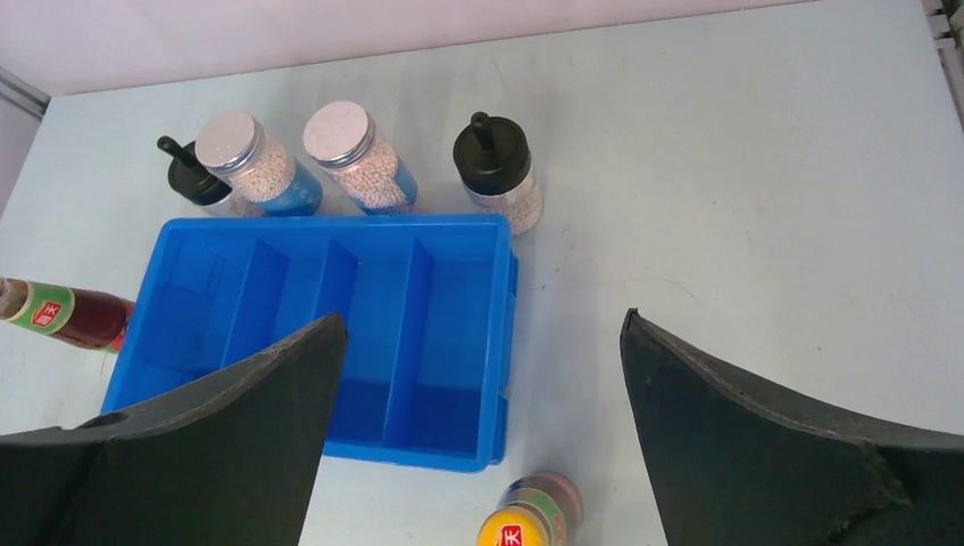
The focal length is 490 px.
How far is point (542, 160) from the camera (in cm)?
50.5
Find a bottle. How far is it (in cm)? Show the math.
Pixel: (79, 315)
Edge pixels: (59, 339), (67, 288)
Size in pixels = sqrt((67 - 59)^2 + (339 - 288)^2) = 52 px
Real size: about 4.3 cm
Distance = focal length * real size / size in pixels = 490 * 4.3 / 52 = 40.5 cm
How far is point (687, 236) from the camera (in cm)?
44.7
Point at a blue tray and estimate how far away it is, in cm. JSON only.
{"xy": [413, 273], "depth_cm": 43.6}
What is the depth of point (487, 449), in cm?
34.1
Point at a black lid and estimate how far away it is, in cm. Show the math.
Pixel: (490, 152)
Edge pixels: (482, 193), (502, 117)
Size in pixels = sqrt((502 - 482)^2 + (193 - 117)^2) = 79 px
Real size: about 6.3 cm
Distance = focal length * real size / size in pixels = 490 * 6.3 / 79 = 39.1 cm
